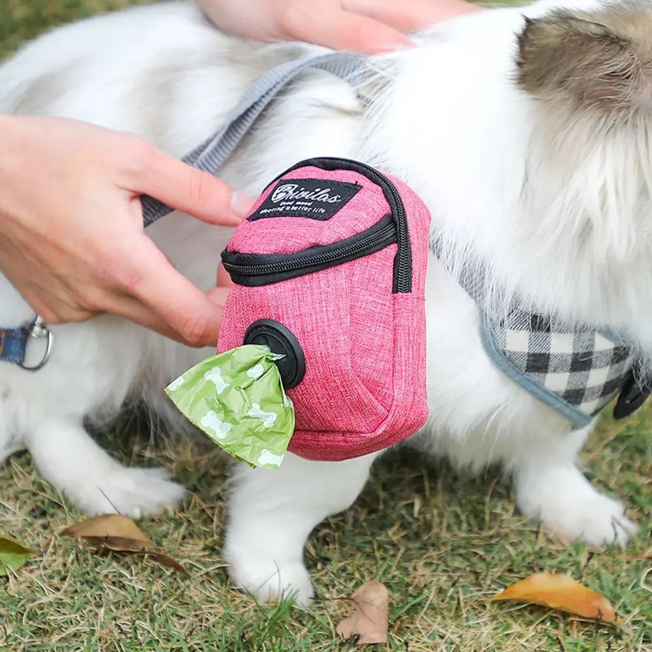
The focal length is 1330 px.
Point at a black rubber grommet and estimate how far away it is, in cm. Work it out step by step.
Position in the image: (281, 347)
Endpoints: (257, 321), (302, 379)
Span in the image = √((302 − 257)² + (379 − 321)²) = 73 px
Physical span ≈ 3.0 cm
Distance = focal length × physical span / span in the image = 1330 × 3.0 / 73 = 54.7 cm
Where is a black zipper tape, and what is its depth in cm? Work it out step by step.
Position in the image: (335, 250)
Endpoints: (228, 271), (405, 216)
Span in the image = √((405 − 228)² + (271 − 216)²) = 185 px
Physical span ≈ 7.7 cm
Distance = focal length × physical span / span in the image = 1330 × 7.7 / 185 = 55.4 cm
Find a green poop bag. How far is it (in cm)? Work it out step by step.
Position in the image: (239, 404)
Endpoints: (195, 365), (286, 450)
Span in the image = √((286 − 195)² + (450 − 365)²) = 125 px
Physical span ≈ 5.0 cm
Distance = focal length × physical span / span in the image = 1330 × 5.0 / 125 = 53.2 cm
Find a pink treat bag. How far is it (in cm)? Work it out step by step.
Position in the image: (337, 302)
Endpoints: (316, 158), (358, 453)
Span in the image = √((358 − 316)² + (453 − 158)²) = 298 px
Physical span ≈ 12.4 cm
Distance = focal length × physical span / span in the image = 1330 × 12.4 / 298 = 55.3 cm
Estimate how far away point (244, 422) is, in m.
0.54
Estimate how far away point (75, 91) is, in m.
0.75
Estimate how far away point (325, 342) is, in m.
0.54
